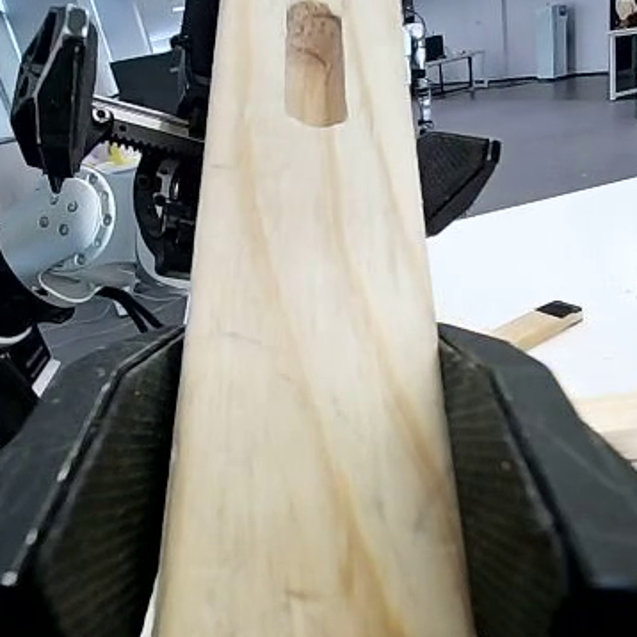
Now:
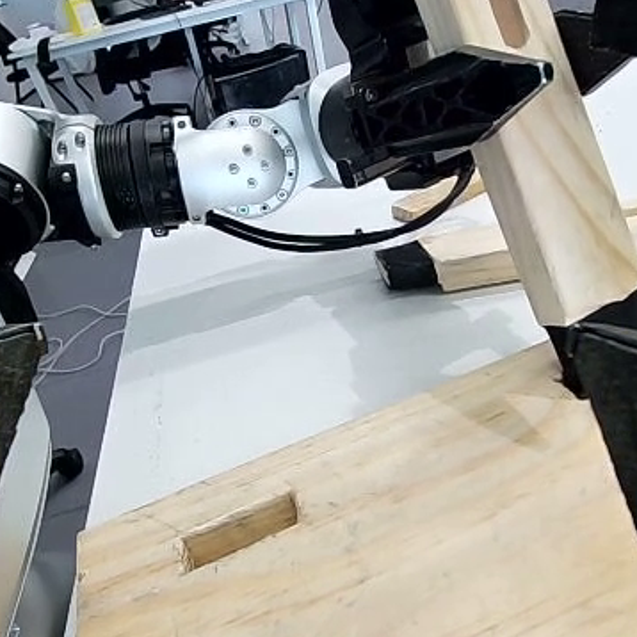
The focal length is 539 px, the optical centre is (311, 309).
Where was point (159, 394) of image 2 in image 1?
hidden
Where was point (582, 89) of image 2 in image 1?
moved
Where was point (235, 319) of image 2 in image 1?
hidden
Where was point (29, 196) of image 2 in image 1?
moved
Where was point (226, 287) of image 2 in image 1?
hidden
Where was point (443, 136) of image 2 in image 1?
moved
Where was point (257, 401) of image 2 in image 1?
hidden
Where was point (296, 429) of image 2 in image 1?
out of view
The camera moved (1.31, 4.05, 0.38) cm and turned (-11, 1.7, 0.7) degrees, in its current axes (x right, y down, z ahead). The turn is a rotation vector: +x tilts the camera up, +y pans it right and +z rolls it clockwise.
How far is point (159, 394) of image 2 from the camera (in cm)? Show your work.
In image 1: hidden, so can't triangulate
Estimated depth ~ 27.3 cm
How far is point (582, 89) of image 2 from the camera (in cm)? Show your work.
In image 1: it moved, so can't triangulate
Estimated depth ~ 18.8 cm
